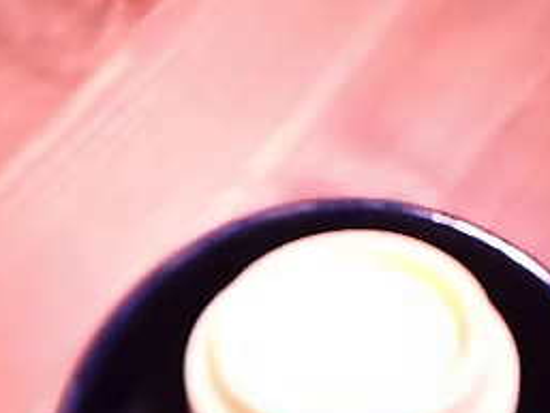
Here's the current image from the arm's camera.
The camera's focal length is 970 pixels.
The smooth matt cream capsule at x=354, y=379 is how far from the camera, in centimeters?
10 centimeters
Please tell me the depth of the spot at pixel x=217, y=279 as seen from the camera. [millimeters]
140 millimeters
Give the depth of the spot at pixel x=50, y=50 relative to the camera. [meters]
0.26 meters
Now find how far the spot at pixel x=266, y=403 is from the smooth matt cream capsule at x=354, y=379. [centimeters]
1 centimeter
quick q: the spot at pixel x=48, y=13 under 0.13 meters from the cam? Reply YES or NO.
NO
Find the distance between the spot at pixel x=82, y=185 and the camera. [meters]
0.24 meters
